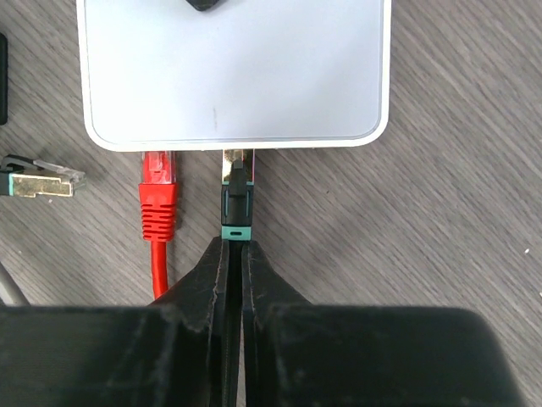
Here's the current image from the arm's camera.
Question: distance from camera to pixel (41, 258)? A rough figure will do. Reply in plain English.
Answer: I'd estimate 6 inches.

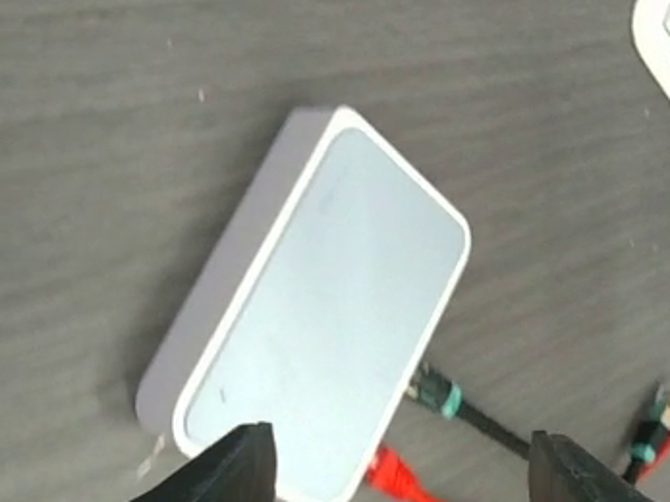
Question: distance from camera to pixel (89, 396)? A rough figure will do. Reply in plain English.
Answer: I'd estimate 9 inches.

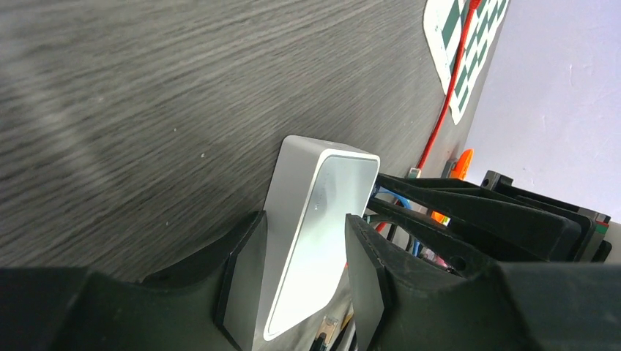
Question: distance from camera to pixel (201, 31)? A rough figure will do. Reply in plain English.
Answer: I'd estimate 4 inches.

